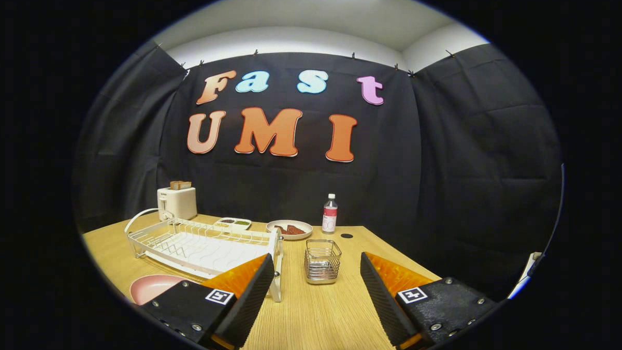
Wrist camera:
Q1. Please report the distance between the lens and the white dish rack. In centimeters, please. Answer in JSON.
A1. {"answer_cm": 39.2}

